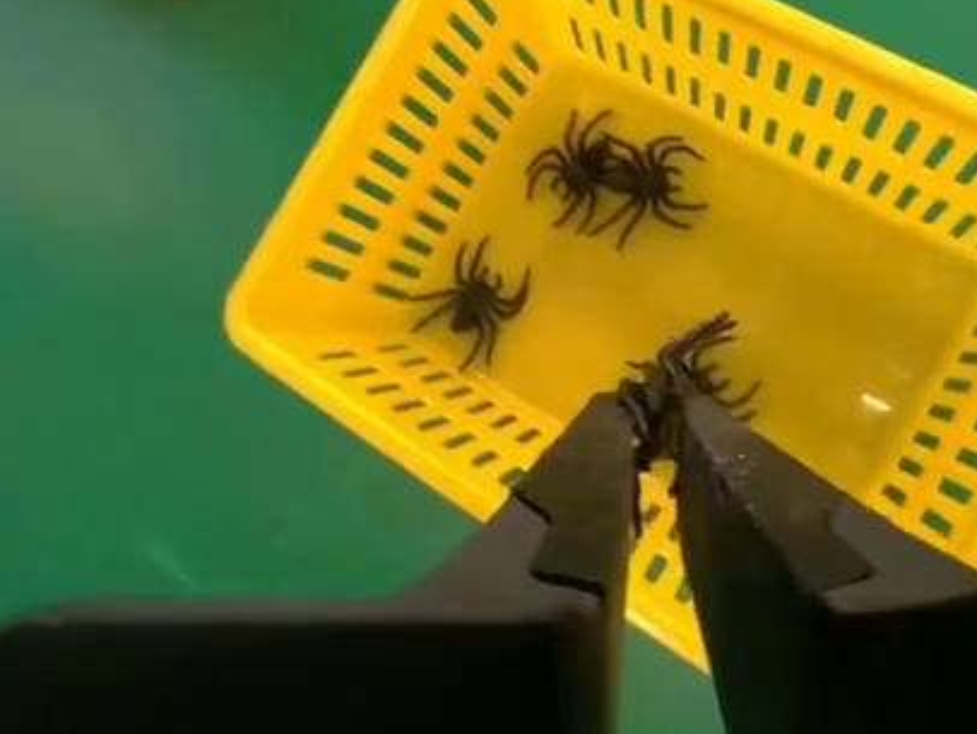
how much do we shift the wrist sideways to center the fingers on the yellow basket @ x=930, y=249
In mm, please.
Right by 69 mm
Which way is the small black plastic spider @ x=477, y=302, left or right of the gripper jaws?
Left
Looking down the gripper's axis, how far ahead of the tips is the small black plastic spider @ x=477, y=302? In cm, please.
Approximately 9.9 cm
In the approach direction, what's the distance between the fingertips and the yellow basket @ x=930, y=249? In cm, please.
Approximately 8.6 cm
